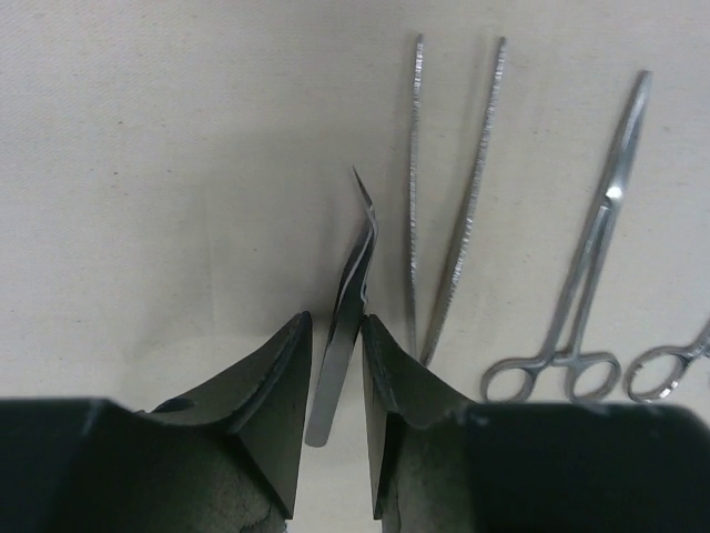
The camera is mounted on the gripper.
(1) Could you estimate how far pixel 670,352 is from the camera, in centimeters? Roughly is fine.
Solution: 17
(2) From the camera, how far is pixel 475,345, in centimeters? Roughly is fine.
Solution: 16
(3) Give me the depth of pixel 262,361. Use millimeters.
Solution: 99
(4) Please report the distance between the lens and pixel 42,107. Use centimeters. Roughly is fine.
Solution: 11
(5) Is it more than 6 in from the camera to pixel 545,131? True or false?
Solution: false
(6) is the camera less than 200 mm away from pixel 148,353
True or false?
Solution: true
